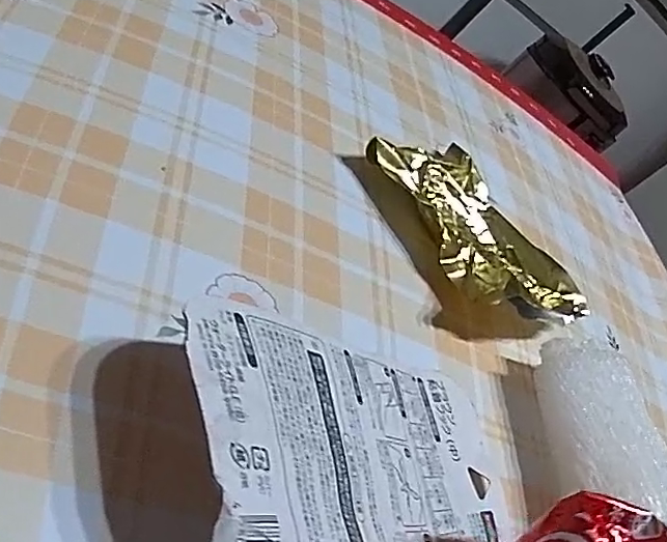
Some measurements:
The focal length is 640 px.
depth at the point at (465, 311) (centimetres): 33.7
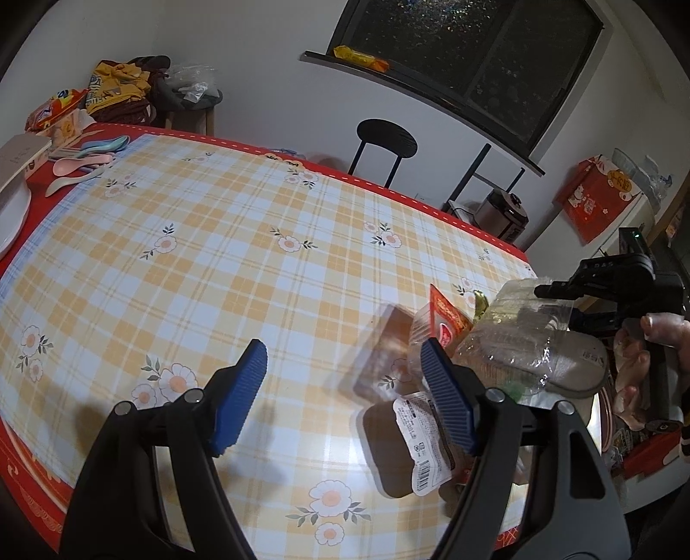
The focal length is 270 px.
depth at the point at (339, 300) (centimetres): 32.5
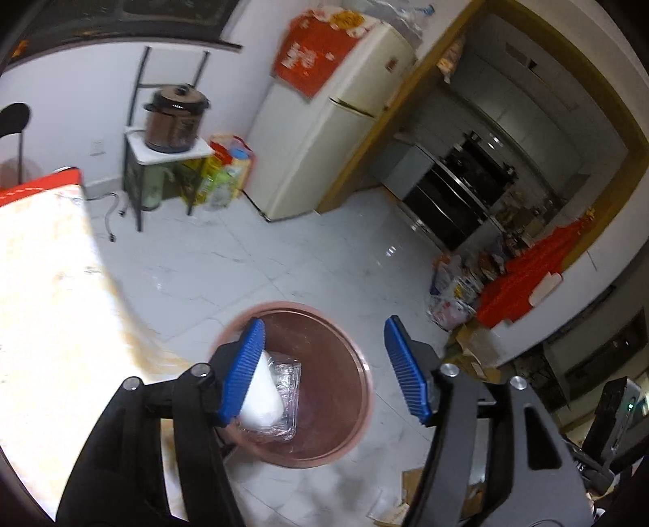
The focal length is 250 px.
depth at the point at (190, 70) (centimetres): 86.4
